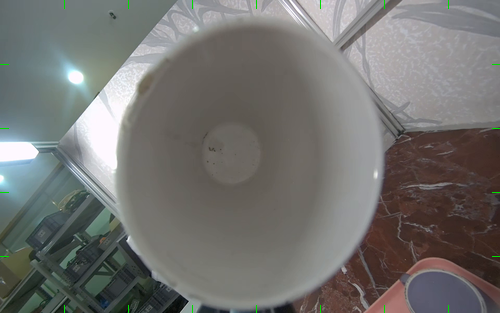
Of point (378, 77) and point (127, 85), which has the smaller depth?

point (378, 77)

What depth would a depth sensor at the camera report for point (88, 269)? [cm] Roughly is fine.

roughly 202 cm

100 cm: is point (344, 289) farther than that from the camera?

no

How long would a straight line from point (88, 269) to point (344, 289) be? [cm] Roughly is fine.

roughly 274 cm

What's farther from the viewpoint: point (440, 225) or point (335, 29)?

point (335, 29)

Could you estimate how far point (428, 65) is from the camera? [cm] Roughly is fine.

roughly 47 cm

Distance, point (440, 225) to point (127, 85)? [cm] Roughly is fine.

roughly 101 cm

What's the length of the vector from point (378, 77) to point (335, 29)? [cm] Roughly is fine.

roughly 22 cm

